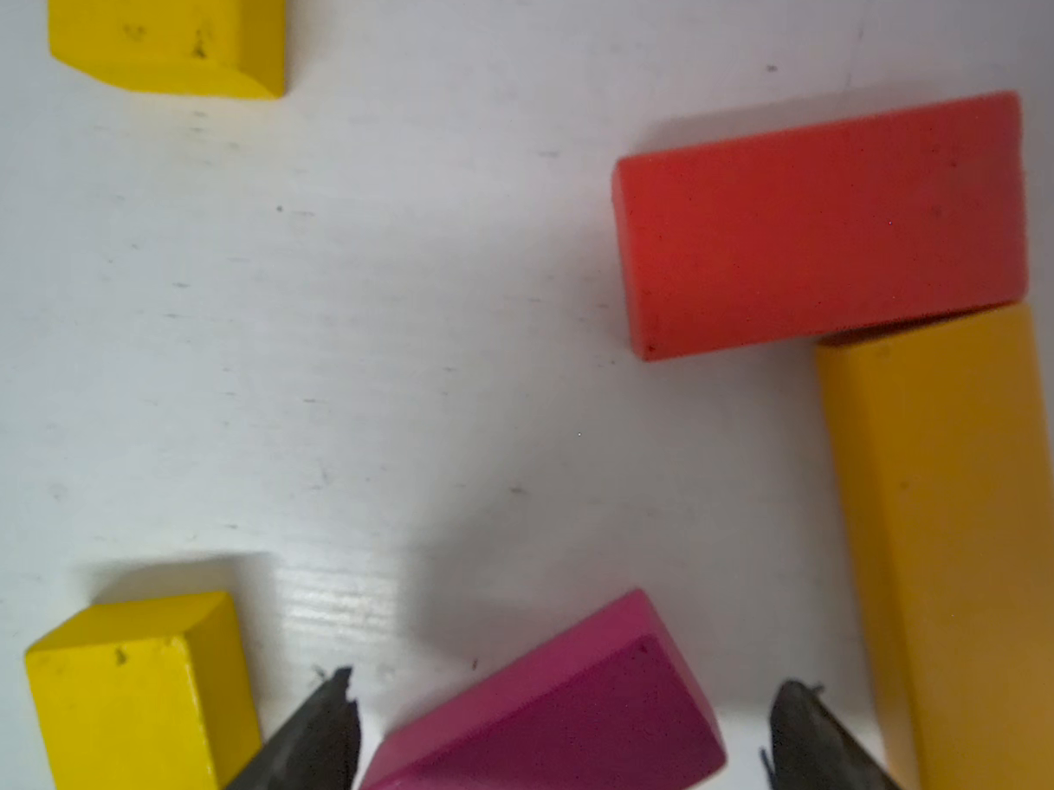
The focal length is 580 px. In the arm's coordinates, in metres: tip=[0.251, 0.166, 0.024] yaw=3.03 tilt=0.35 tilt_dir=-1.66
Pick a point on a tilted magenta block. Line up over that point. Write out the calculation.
Tilted magenta block: at (541, 753)
Where the gripper would land: (575, 716)
Error right in the image ≈ -0.005 m
Error up in the image ≈ -0.007 m
Image right, in the arm's axes = (cos(yaw), sin(yaw)) = (cos(3.03), sin(3.03)) = (-0.994, 0.111)
Image up, in the arm's axes = (-sin(yaw), cos(yaw)) = (-0.111, -0.994)
Move = error right · image right + error up · image up = -0.005 · (-0.994, 0.111) + (-0.007) · (-0.111, -0.994) = (0.006, 0.006) m
Target = tip + move = (0.251, 0.166) + (0.006, 0.006) = (0.257, 0.172) m
Distance to move = √(0.006² + 0.006²) = 0.008 m
Lined up before moving (within 0.02 m)? 0.008 < 0.02, so yes
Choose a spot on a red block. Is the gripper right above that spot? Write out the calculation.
Red block: at (820, 224)
Where the gripper would land: (575, 716)
Error right in the image ≈ 0.036 m
Error up in the image ≈ 0.073 m
Image right, in the arm's axes = (cos(yaw), sin(yaw)) = (cos(3.03), sin(3.03)) = (-0.994, 0.111)
Image up, in the arm's axes = (-sin(yaw), cos(yaw)) = (-0.111, -0.994)
Move = error right · image right + error up · image up = 0.036 · (-0.994, 0.111) + 0.073 · (-0.111, -0.994) = (-0.044, -0.069) m
Target = tip + move = (0.251, 0.166) + (-0.044, -0.069) = (0.207, 0.097) m
Distance to move = √((-0.044)² + (-0.069)²) = 0.082 m
Lined up (within 0.02 m)? 0.082 ≥ 0.02, so no
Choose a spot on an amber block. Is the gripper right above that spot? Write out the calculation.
Amber block: at (961, 575)
Where the gripper would land: (575, 716)
Error right in the image ≈ 0.063 m
Error up in the image ≈ 0.021 m
Image right, in the arm's axes = (cos(yaw), sin(yaw)) = (cos(3.03), sin(3.03)) = (-0.994, 0.111)
Image up, in the arm's axes = (-sin(yaw), cos(yaw)) = (-0.111, -0.994)
Move = error right · image right + error up · image up = 0.063 · (-0.994, 0.111) + 0.021 · (-0.111, -0.994) = (-0.065, -0.014) m
Target = tip + move = (0.251, 0.166) + (-0.065, -0.014) = (0.186, 0.152) m
Distance to move = √((-0.065)² + (-0.014)²) = 0.066 m
Lined up (within 0.02 m)? 0.066 ≥ 0.02, so no
